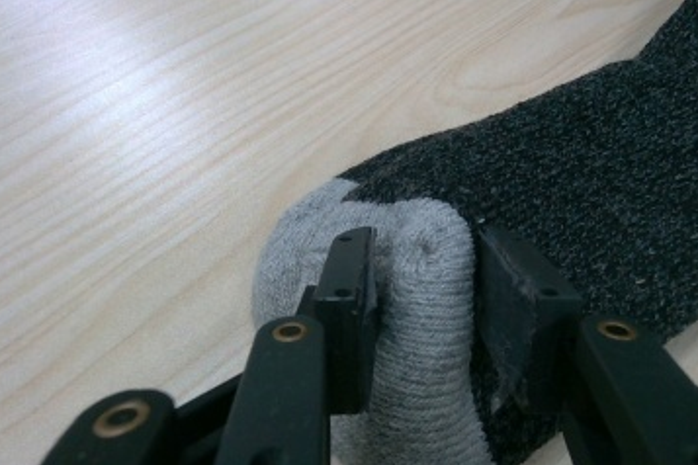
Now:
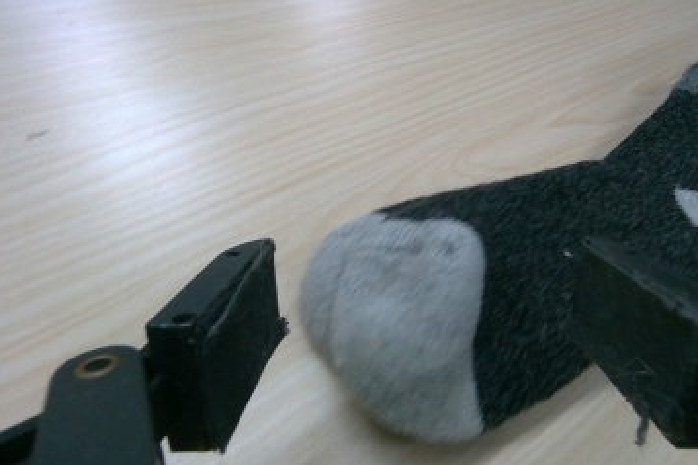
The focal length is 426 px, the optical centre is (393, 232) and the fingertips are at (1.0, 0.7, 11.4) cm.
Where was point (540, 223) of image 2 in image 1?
[555, 168]
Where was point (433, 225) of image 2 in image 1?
[403, 211]
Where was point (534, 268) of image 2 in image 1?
[550, 236]
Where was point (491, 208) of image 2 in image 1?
[484, 162]
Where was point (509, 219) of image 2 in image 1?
[510, 175]
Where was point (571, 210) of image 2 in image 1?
[598, 139]
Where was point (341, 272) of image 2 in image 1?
[297, 279]
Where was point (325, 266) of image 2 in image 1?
[277, 268]
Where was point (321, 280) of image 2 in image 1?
[274, 288]
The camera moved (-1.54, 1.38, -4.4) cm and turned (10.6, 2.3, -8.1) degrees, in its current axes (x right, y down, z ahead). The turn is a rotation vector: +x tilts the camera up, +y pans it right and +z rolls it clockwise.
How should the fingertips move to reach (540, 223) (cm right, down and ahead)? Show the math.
In image 1: (555, 168)
Lens distortion: small
With the camera's turn undone = (555, 168) rotated by (-10.6, -2.3, 8.1) degrees = (537, 269)
Shift in y = 269 − 223 = 46 px
Pixels from centre = 269 − 232 = 37 px
Depth = (focal length × move down − pixels from centre × move ahead) / shift = (426 × 1.38 − 37 × (-4.4)) / 46 = (587.88 − (-162.8)) / 46 = 750.68 / 46 = 16.3 cm
Right of the camera = (x − centre x) × depth / focal length = (540 − 393) × 16.3 / 426 = 5.6 cm
Down from the camera = (y − centre y) × depth / focal length = (223 − 232) × 16.3 / 426 = -0.3 cm
Offset = (right, down, depth) − fingertips = (5.6, -0.3, 16.3) − (1.0, 0.7, 11.4) = (4.6, -1.0, 4.9) cm
Between the fingers? no
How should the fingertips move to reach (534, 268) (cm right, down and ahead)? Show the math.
In image 1: (550, 236)
Lens distortion: small
With the camera's turn undone = (550, 236) rotated by (-10.6, -2.3, 8.1) degrees = (527, 336)
Shift in y = 336 − 268 = 68 px
Pixels from centre = 336 − 232 = 104 px
Depth = (focal length × move down − pixels from centre × move ahead) / shift = (426 × 1.38 − 104 × (-4.4)) / 68 = (587.88 − (-457.6)) / 68 = 1045.48 / 68 = 15.4 cm
Right of the camera = (x − centre x) × depth / focal length = (534 − 393) × 15.4 / 426 = 5.1 cm
Down from the camera = (y − centre y) × depth / focal length = (268 − 232) × 15.4 / 426 = 1.3 cm
Offset = (right, down, depth) − fingertips = (5.1, 1.3, 15.4) − (1.0, 0.7, 11.4) = (4.1, 0.6, 4.0) cm
Between the fingers? no
